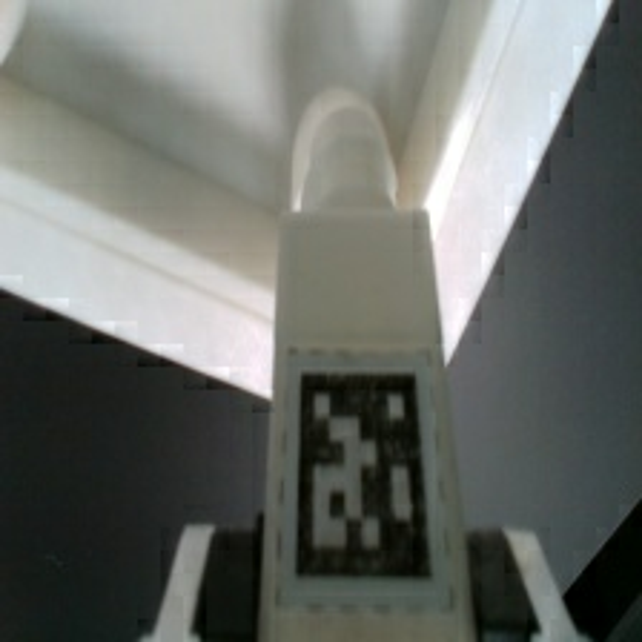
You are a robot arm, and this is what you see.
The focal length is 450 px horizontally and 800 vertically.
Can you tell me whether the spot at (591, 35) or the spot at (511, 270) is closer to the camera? the spot at (591, 35)
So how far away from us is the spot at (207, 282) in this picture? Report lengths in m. approx. 0.146 metres
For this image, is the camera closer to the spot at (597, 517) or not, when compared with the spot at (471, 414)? nope
